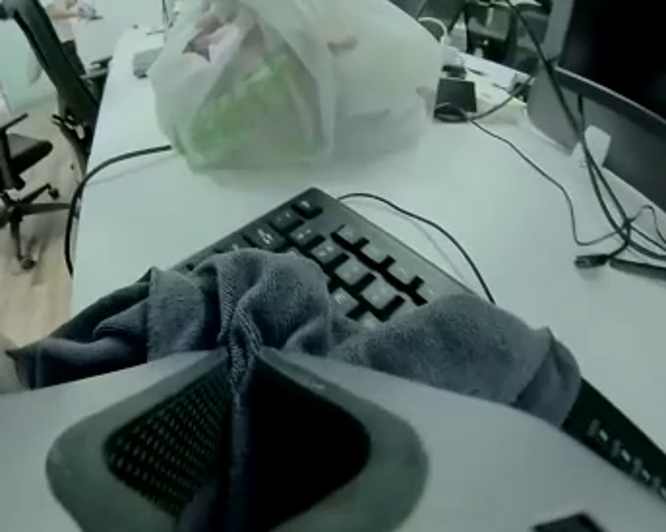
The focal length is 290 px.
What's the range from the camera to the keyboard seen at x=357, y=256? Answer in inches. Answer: 6.9 inches
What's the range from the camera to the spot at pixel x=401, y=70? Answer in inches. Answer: 9.4 inches
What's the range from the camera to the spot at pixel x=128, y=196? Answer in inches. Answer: 8.4 inches
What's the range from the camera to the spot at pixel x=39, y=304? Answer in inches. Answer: 30.4 inches
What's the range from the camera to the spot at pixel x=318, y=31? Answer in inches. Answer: 7.0 inches
